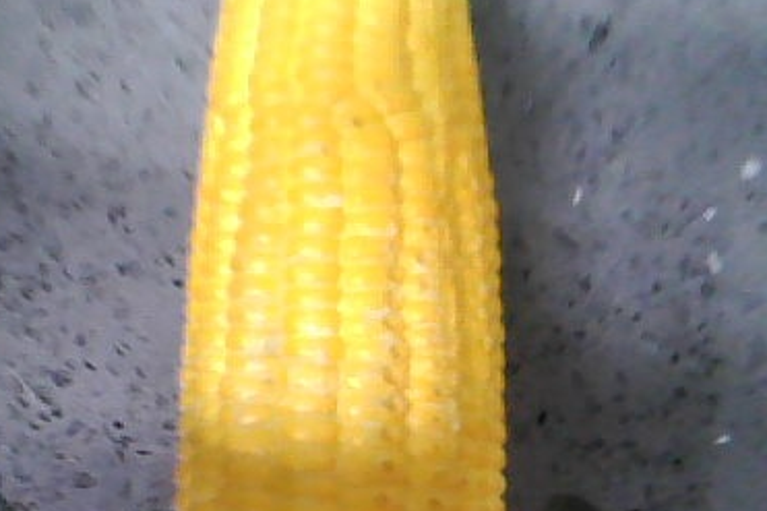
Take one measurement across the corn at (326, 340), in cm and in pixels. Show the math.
Physical size ≈ 4.7 cm
Edge pixels: (186, 339), (501, 342)
Apparent size = √((501 - 186)² + (342 - 339)²) = 315 px
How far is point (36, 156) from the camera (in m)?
0.192
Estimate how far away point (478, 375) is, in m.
0.145
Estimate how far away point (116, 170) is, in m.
0.191
